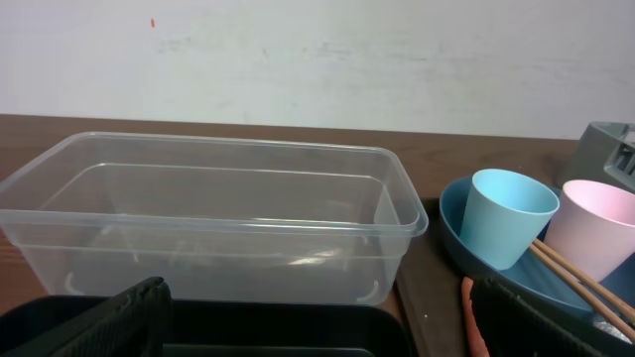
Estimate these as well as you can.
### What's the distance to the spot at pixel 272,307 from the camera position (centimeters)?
~23.0 centimeters

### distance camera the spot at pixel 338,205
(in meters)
~0.367 meters

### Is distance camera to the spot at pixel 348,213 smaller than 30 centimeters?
No

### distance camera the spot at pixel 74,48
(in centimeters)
~52.1 centimeters

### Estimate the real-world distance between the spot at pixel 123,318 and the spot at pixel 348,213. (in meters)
~0.307 meters

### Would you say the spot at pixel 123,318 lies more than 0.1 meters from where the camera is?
No

